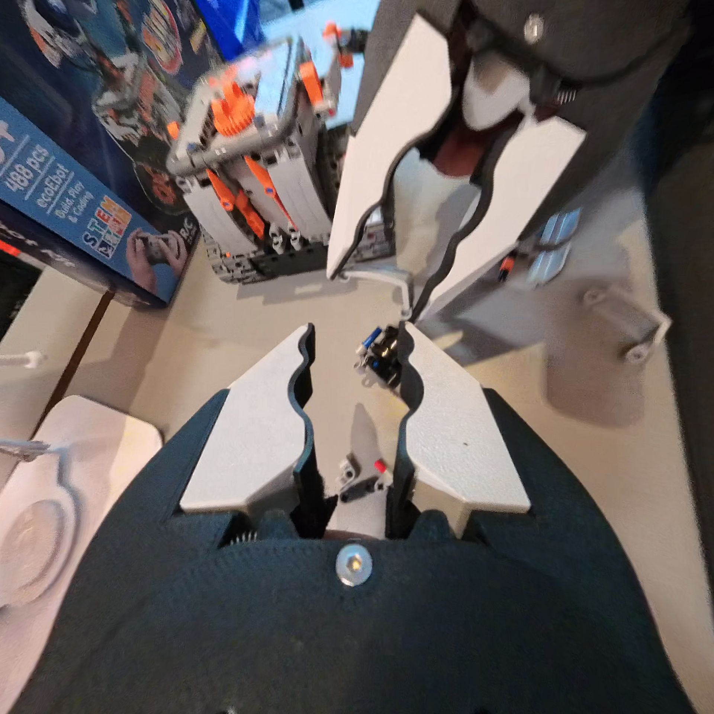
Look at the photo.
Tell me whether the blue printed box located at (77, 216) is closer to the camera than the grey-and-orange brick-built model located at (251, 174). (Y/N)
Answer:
N
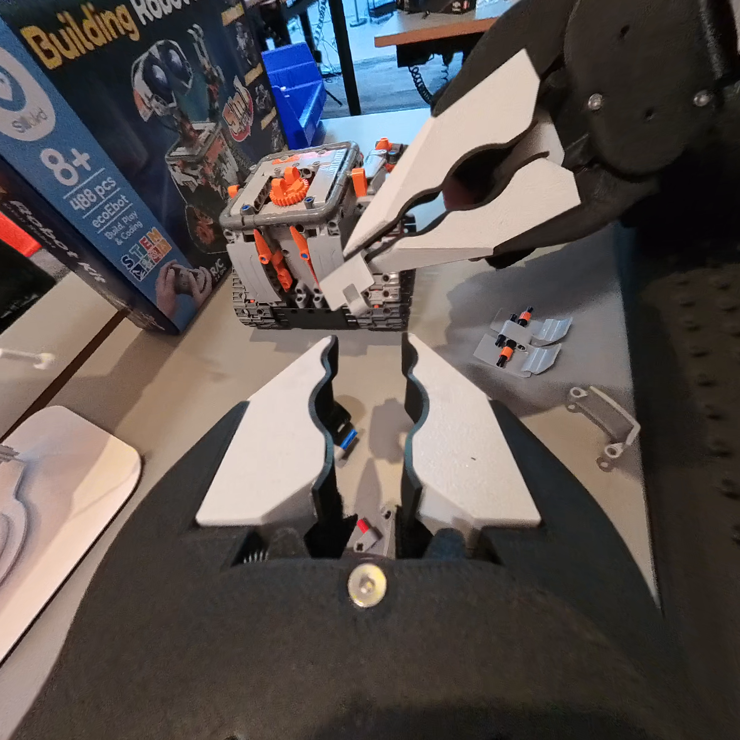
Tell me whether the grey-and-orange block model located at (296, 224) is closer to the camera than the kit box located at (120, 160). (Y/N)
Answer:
Y
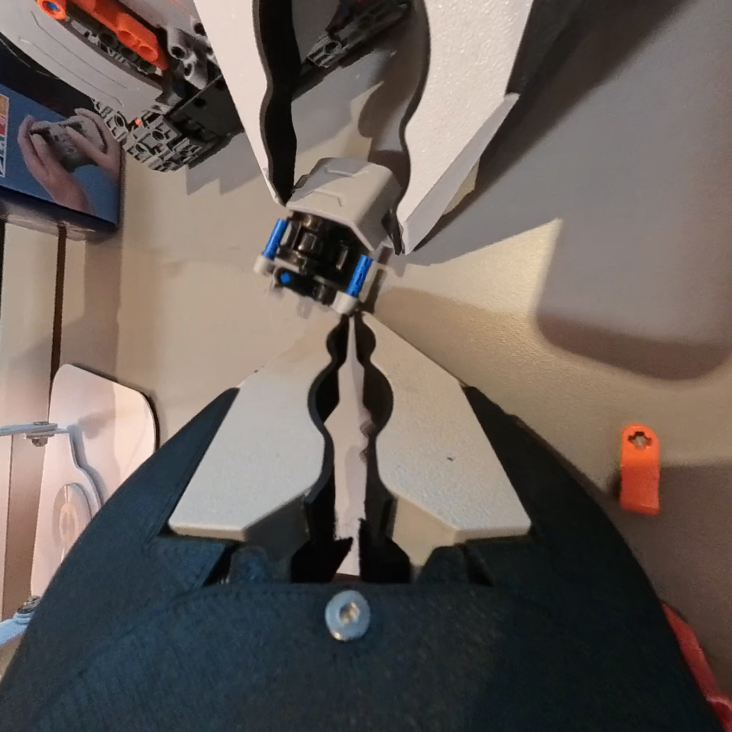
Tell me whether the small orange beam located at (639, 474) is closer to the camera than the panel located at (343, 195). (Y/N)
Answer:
Y
